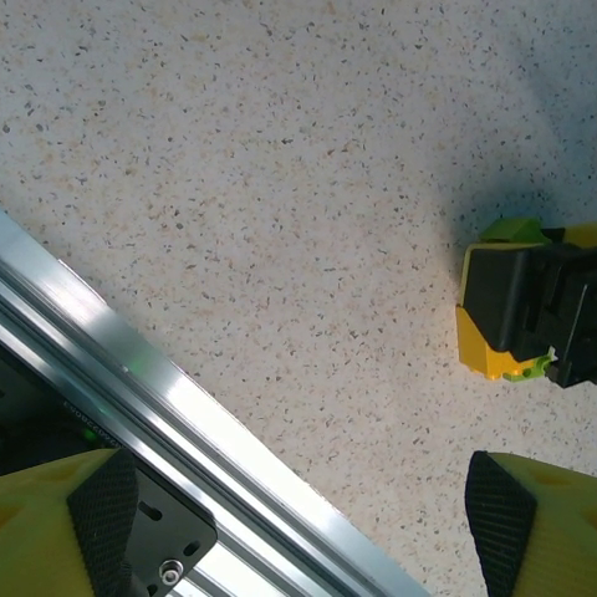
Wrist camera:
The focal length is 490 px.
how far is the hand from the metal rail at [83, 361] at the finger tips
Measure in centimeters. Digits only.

21.3

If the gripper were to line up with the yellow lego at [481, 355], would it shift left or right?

right

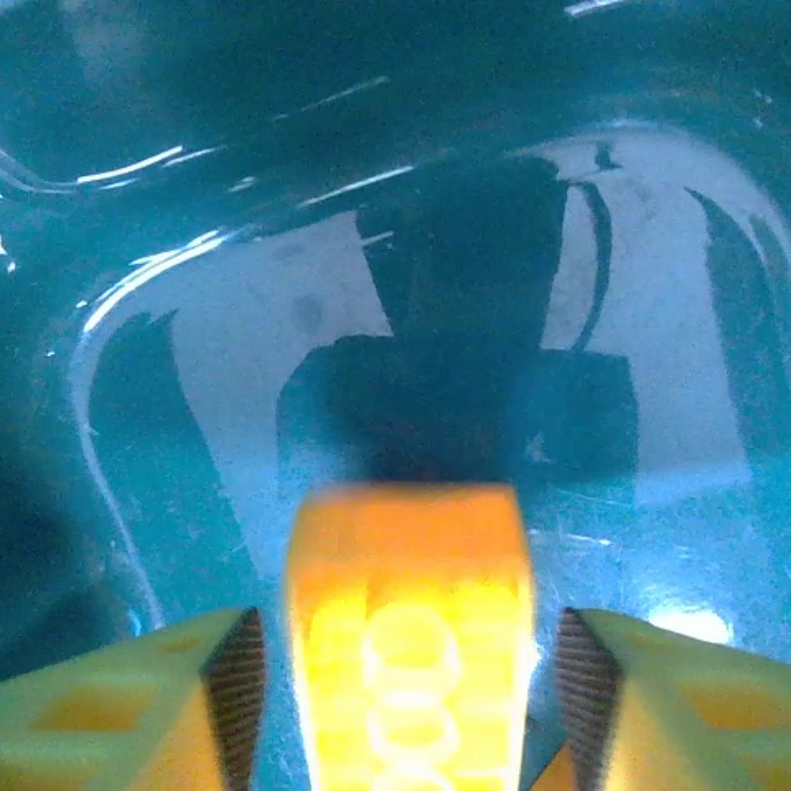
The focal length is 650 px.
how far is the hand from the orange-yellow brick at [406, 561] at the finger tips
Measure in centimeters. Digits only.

1.5

